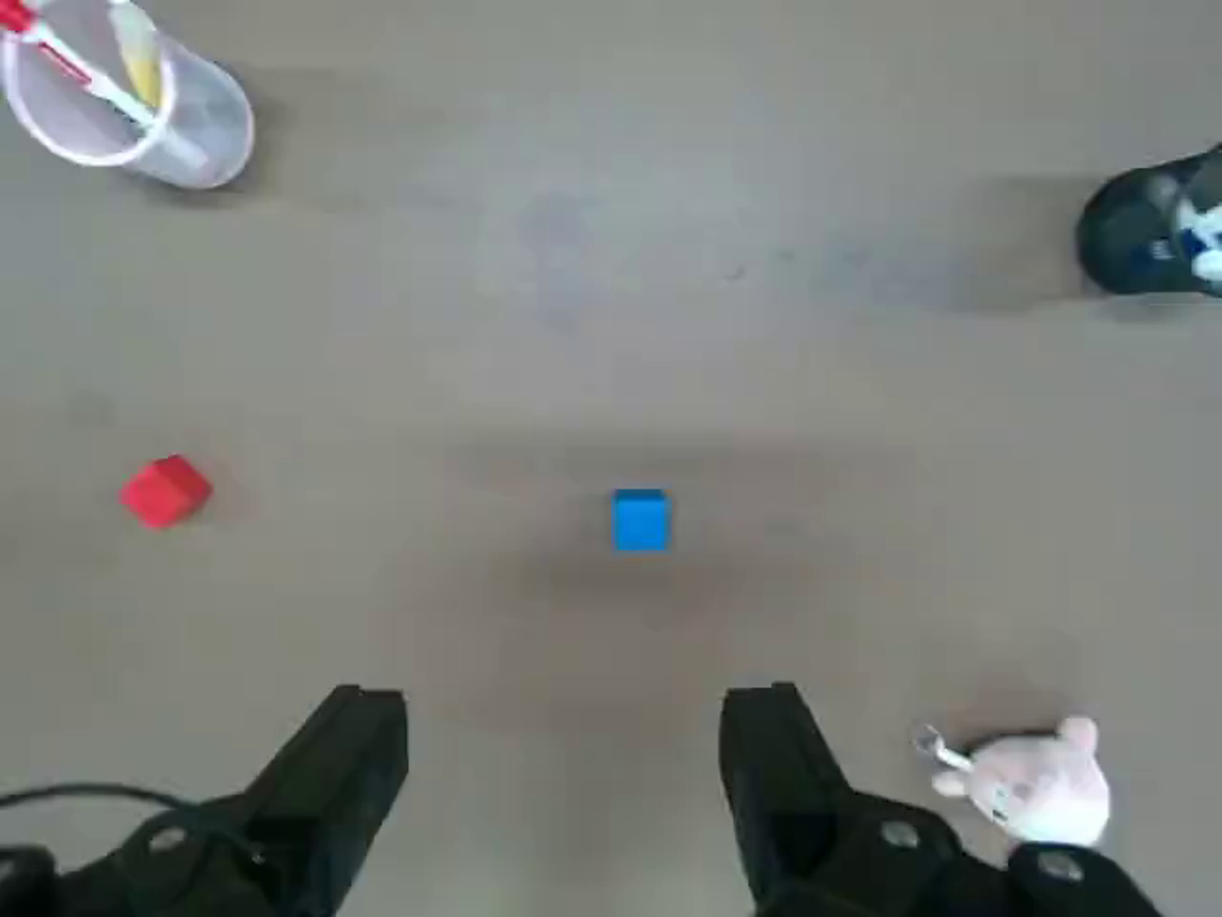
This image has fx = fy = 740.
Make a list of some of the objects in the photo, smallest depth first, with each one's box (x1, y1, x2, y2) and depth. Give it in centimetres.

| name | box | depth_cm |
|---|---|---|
| yellow and white marker | [109, 0, 162, 111] | 38.5 |
| clear plastic cup | [2, 0, 254, 189] | 43.4 |
| red cube | [120, 455, 212, 527] | 49.4 |
| blue cube | [613, 489, 670, 552] | 49.9 |
| pink pig keychain | [913, 716, 1111, 846] | 53.5 |

